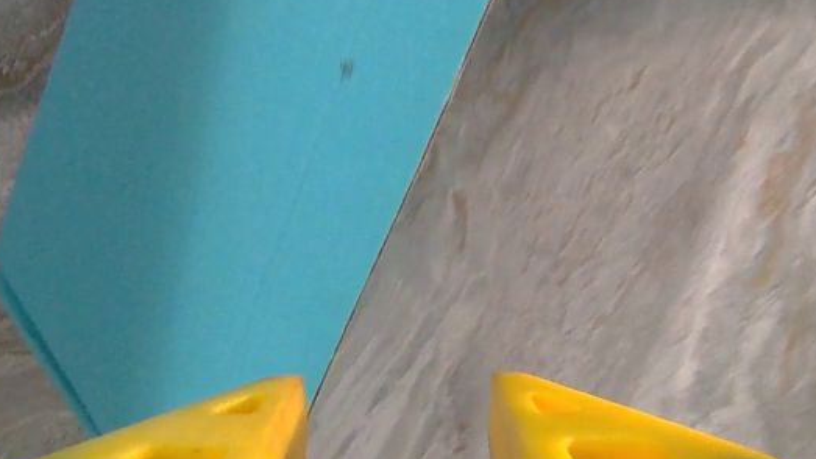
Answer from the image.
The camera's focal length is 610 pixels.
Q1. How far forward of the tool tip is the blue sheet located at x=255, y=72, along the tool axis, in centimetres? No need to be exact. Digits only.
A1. 7

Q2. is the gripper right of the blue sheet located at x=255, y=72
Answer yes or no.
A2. yes

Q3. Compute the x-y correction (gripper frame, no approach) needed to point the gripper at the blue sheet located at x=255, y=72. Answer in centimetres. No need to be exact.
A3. left: 3, up: 3

